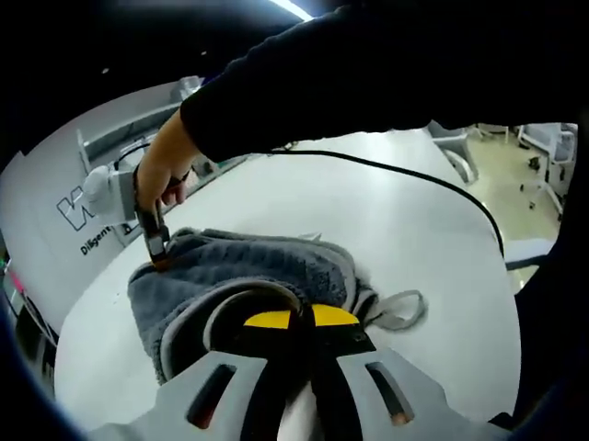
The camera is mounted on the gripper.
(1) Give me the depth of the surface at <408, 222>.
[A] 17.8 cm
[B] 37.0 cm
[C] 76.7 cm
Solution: [A] 17.8 cm
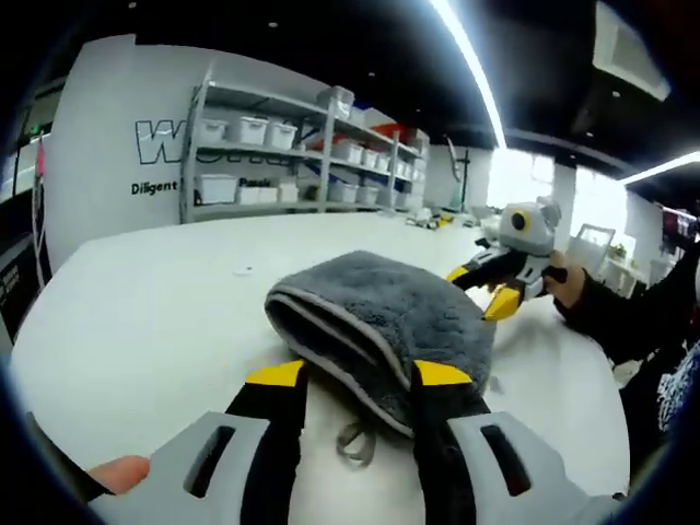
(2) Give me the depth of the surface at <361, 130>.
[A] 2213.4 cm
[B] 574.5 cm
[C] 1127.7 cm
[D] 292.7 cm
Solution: [D] 292.7 cm
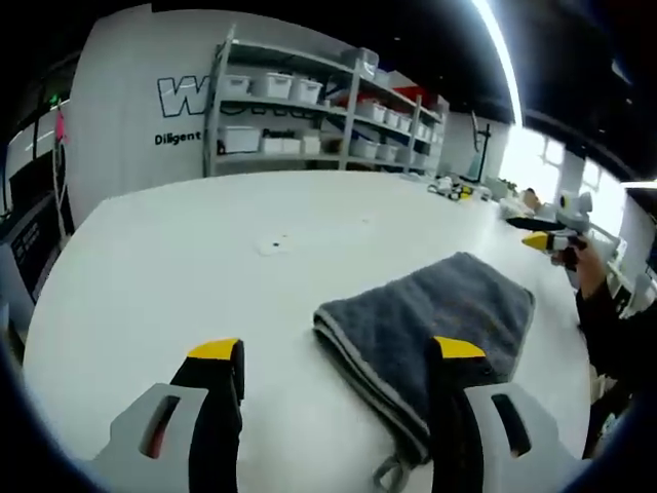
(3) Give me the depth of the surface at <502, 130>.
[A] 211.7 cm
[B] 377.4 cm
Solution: [B] 377.4 cm
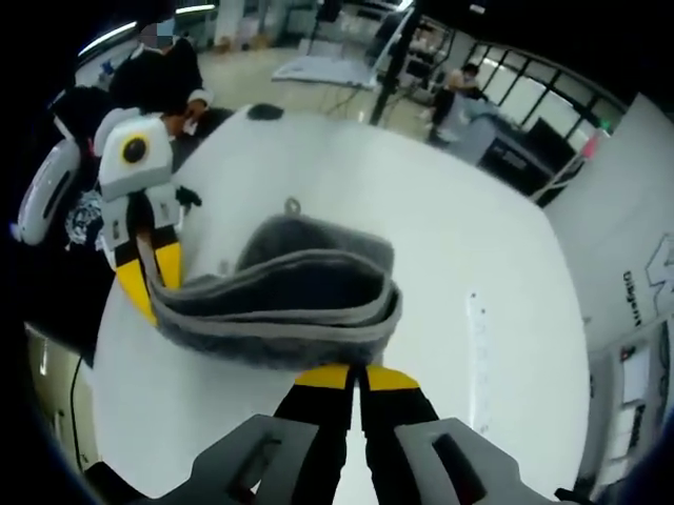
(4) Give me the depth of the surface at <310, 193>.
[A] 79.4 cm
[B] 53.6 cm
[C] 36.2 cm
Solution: [C] 36.2 cm
